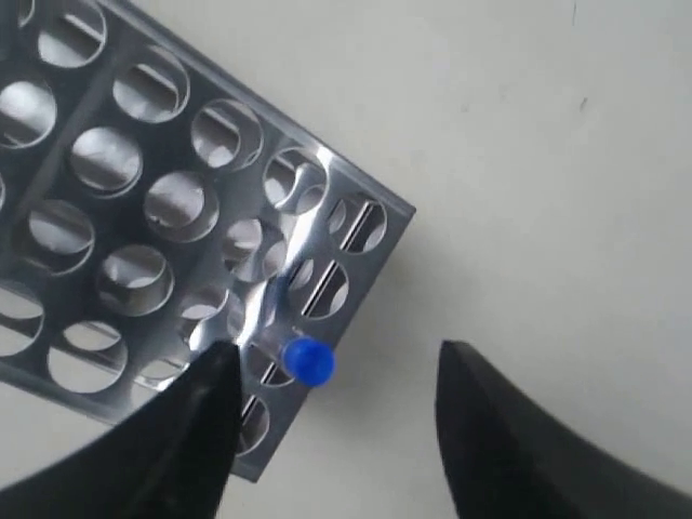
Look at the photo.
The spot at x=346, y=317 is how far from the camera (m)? Roughly 0.187 m from the viewpoint.
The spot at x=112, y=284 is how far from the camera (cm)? Its depth is about 16.5 cm.
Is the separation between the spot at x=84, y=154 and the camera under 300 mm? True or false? True
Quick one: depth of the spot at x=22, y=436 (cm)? 23.4 cm or so.
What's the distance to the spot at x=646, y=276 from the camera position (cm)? I'd say 35.7 cm.
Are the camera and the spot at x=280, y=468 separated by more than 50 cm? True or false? False
